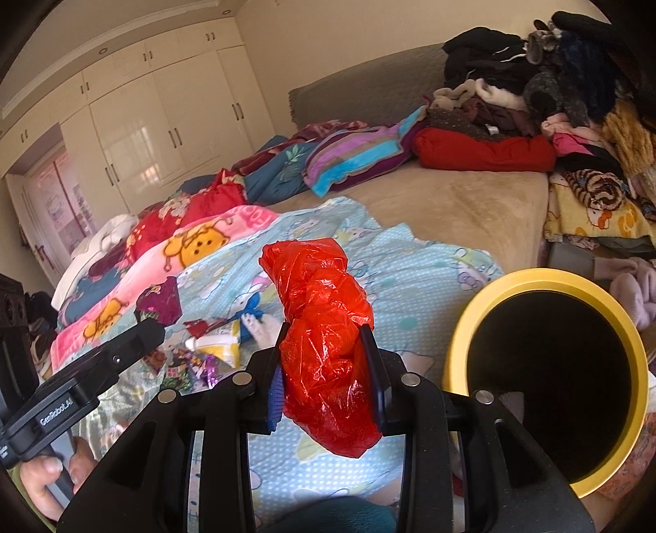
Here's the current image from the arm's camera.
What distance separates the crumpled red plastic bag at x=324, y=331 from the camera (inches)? The crumpled red plastic bag at x=324, y=331 sits about 3.8 in away.
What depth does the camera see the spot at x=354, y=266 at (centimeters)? Approximately 41.2 cm.
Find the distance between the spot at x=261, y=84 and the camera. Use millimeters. About 2426 mm.
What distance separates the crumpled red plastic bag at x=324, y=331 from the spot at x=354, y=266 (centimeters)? That's roughly 32.0 cm.
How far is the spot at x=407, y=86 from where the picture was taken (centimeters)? I'd estimate 119.1 cm.
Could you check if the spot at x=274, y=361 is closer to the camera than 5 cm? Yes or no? No
